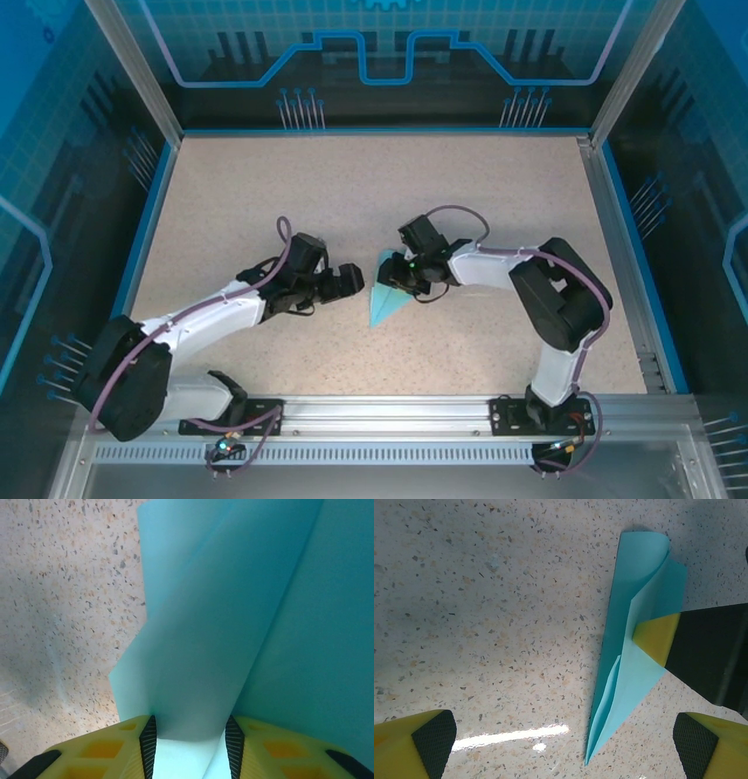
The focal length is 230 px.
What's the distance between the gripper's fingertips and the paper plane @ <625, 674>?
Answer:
~11.0 centimetres.
